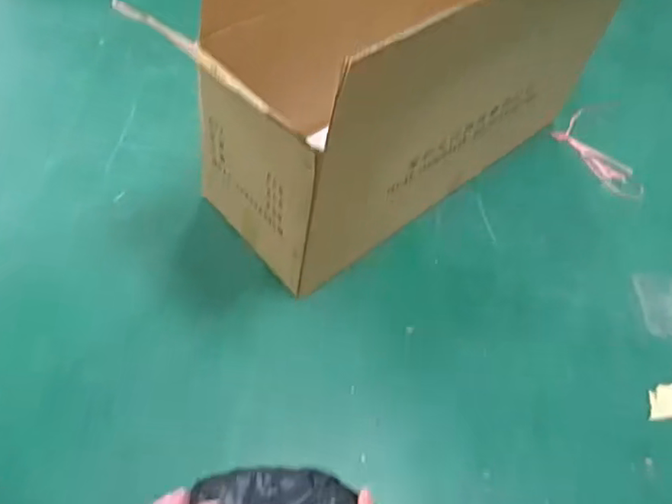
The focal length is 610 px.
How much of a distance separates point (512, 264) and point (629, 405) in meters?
0.31

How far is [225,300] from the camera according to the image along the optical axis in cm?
105.2

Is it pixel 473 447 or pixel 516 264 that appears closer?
pixel 473 447

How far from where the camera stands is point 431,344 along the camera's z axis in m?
1.05

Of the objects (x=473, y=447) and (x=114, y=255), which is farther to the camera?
(x=114, y=255)

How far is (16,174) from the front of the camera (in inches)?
48.89

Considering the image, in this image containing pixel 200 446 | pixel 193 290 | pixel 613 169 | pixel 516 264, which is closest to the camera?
pixel 200 446

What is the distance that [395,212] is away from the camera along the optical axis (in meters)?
1.09

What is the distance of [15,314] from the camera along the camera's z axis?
107.1 centimetres

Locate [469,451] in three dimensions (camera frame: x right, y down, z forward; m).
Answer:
(0.202, 0.303, 0.976)

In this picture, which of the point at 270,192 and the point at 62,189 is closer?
the point at 270,192

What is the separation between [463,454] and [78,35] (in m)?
1.25

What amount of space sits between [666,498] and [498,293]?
39.8 centimetres

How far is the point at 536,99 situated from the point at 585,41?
0.602 feet

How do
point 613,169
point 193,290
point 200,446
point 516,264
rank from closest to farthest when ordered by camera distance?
point 200,446, point 193,290, point 516,264, point 613,169

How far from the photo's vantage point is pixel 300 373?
1000 mm

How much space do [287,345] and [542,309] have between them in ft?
1.59

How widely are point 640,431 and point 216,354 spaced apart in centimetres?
69.7

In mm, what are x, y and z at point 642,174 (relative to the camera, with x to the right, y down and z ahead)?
(684, -180, 1397)

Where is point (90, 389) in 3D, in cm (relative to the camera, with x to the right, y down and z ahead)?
(-40.2, 22.1, 98.5)

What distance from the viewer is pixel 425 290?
1083mm

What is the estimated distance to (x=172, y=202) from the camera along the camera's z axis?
1.19 m

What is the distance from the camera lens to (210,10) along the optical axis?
2.705ft
